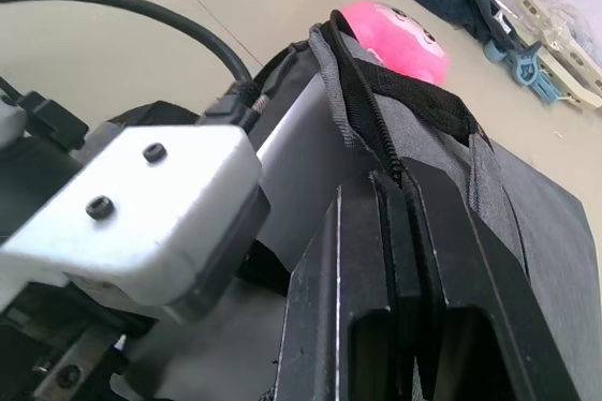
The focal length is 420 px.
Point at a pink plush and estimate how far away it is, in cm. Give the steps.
Pixel: (390, 33)
Opposite edges: (355, 3), (443, 81)
Span in the image = √((443 − 355)² + (81 − 3)²) = 118 px
Actual span ≈ 9.2 cm
Depth = focal length × actual span ÷ span in the image = 420 × 9.2 ÷ 118 = 32.7 cm
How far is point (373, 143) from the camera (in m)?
0.108
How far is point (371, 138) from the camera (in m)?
0.109
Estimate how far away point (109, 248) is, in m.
0.077
